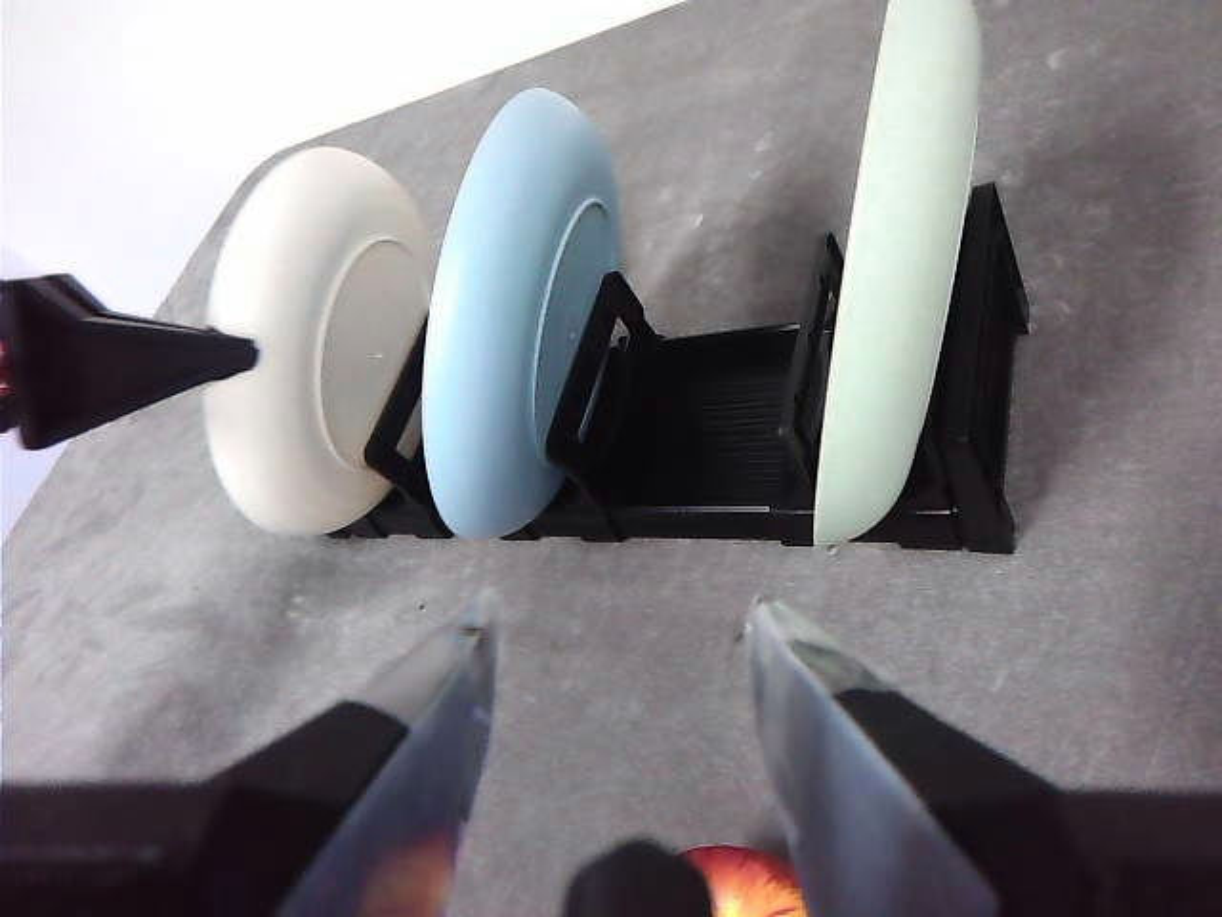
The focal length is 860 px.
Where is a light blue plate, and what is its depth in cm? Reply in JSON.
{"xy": [531, 234], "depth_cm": 31.5}
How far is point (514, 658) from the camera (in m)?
0.42
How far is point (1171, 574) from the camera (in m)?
0.30
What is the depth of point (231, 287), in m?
0.38
